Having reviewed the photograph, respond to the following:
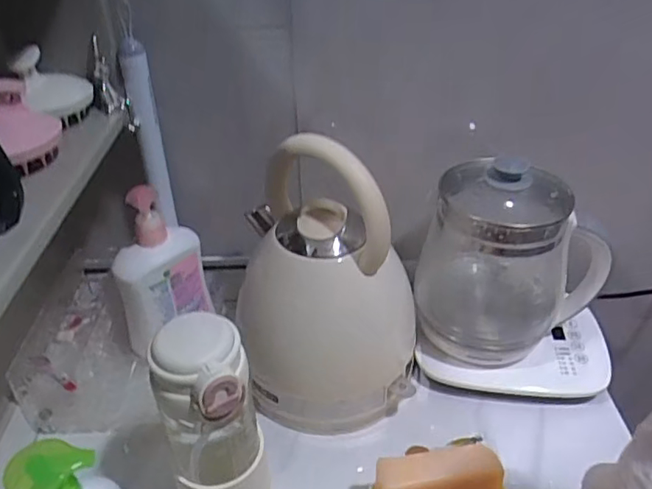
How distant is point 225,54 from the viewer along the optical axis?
2.071ft

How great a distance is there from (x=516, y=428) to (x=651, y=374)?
42.4 centimetres

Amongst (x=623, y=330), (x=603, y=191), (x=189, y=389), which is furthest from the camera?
(x=623, y=330)

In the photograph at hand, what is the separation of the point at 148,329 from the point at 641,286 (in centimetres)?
60.5

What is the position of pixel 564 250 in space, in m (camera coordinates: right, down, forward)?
(0.228, 0.005, 0.545)

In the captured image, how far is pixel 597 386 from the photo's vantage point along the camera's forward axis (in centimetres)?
58.9

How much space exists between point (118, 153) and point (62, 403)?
262 millimetres

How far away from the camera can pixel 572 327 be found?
0.644 meters

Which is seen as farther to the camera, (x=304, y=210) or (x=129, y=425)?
(x=129, y=425)

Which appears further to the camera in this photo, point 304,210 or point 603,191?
point 603,191

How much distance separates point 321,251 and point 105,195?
10.38 inches

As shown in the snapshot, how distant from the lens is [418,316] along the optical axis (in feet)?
2.073

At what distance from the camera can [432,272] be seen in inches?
23.88

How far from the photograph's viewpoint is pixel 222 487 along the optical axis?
17.48 inches

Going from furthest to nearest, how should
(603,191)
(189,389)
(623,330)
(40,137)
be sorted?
(623,330), (603,191), (40,137), (189,389)

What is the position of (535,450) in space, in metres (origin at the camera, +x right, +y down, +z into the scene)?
(0.223, 0.219, 0.607)

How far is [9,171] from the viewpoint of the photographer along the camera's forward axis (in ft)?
1.190

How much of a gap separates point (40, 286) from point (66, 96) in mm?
276

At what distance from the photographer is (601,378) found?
1.947 feet

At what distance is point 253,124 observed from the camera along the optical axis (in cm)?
75.8

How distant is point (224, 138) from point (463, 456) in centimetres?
53.9

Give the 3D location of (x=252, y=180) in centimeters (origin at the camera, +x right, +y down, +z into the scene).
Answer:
(-11.4, -10.0, 88.1)

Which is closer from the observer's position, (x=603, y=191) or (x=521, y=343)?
(x=521, y=343)
